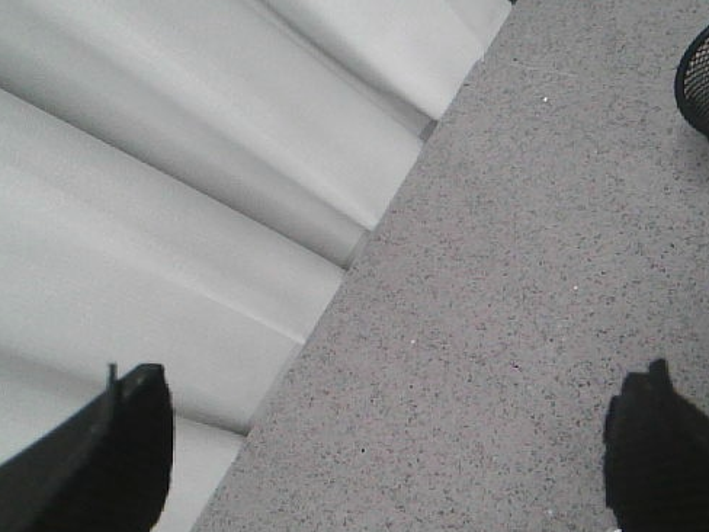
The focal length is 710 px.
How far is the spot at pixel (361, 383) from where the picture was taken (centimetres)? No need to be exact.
55 cm.

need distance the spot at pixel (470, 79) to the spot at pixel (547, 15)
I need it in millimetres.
83 mm.

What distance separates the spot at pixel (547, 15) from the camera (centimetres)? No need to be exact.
59 cm.

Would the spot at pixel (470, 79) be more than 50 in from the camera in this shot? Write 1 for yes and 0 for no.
0

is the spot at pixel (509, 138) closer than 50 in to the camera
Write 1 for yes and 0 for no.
1

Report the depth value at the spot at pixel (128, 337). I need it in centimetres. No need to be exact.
53 cm.

